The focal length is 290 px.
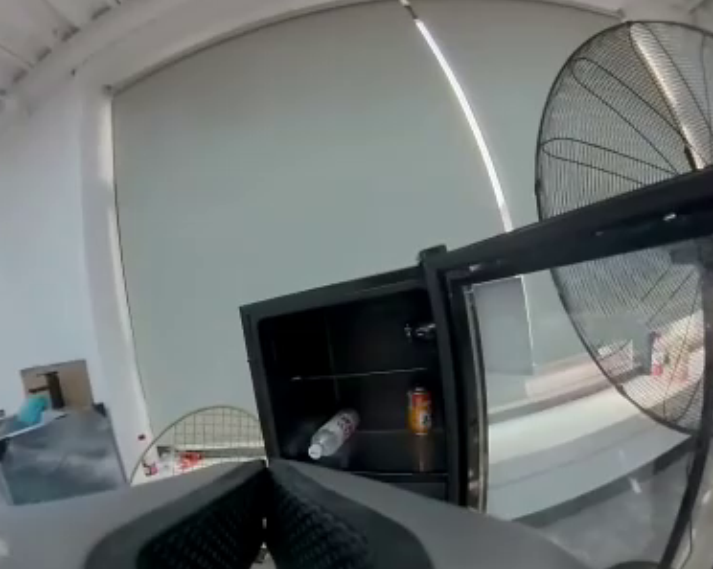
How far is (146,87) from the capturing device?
3.567 feet

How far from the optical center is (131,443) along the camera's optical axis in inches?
33.18

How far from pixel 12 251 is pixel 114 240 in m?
0.631

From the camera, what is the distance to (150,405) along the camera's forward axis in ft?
3.268

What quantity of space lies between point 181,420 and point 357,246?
1033mm

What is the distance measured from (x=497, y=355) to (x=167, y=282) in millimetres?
1185

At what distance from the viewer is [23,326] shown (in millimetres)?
782

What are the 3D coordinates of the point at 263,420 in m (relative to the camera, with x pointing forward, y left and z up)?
(0.480, 0.163, -0.254)

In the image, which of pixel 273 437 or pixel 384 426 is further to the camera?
pixel 384 426

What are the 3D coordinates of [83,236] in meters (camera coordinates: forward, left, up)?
(0.843, 1.085, 0.241)

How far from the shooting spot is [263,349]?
49.6 cm

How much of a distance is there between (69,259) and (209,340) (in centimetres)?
72.5

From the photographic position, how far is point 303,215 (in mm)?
1070

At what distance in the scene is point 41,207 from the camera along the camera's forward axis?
0.831m

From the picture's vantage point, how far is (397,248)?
1.078m

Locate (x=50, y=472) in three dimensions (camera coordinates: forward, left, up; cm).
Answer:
(46.5, 94.5, -60.5)

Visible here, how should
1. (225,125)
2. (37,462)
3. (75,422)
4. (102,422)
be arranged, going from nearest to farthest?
(37,462) → (75,422) → (102,422) → (225,125)

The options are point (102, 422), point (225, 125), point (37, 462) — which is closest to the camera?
point (37, 462)

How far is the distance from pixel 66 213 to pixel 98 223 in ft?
0.524

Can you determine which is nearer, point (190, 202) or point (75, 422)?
point (75, 422)

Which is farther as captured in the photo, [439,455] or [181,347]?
[181,347]

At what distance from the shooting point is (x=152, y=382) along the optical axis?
100.7 cm

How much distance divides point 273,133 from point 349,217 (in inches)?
18.49
